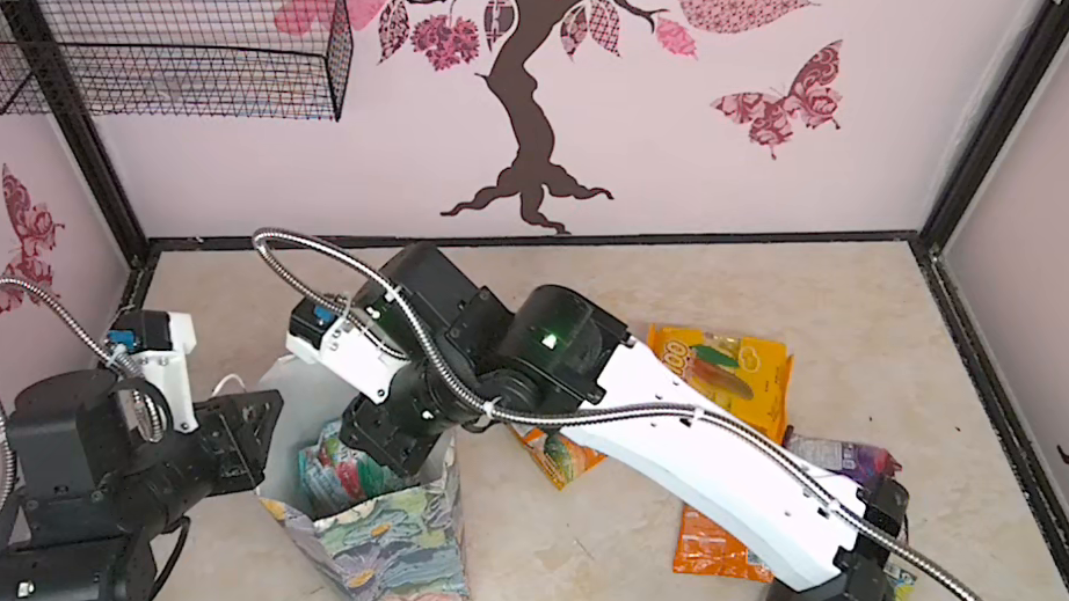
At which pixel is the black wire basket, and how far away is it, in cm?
(108, 21), 95.6 cm
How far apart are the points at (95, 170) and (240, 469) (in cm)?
68.6
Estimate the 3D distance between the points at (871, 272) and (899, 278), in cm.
4.5
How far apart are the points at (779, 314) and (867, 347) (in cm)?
12.0
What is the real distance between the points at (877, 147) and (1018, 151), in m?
0.172
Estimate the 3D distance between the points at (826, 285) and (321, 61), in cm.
75.6
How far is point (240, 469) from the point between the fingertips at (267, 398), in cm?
11.0
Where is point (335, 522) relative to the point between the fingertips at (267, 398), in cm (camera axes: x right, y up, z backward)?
6.3, -9.7, 3.0
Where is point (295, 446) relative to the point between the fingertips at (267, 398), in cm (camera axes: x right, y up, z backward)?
-0.8, -5.9, -12.6
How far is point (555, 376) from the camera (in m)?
0.493
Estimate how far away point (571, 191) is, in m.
1.218
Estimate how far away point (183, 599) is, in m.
0.908
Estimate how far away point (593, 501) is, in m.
0.968
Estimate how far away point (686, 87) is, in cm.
110.0
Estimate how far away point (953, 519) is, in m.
0.957
